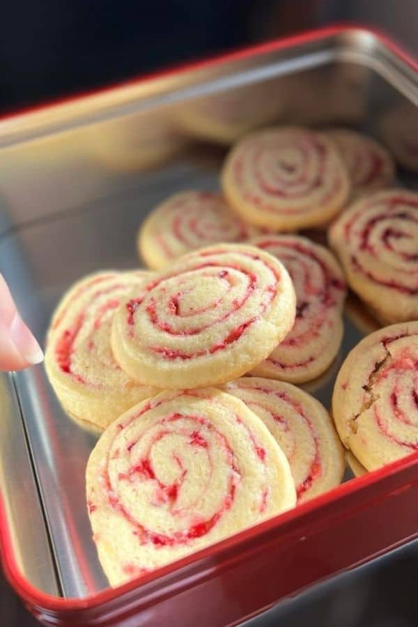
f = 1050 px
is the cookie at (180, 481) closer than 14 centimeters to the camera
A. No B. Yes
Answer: A. No
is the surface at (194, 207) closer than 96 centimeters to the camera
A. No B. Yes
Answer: B. Yes
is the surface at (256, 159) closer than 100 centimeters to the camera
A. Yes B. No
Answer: A. Yes
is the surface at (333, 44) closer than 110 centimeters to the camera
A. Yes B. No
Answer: A. Yes
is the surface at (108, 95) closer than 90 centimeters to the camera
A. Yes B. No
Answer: A. Yes
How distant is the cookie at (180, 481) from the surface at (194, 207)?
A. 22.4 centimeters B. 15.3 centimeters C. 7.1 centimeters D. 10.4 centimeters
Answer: B. 15.3 centimeters
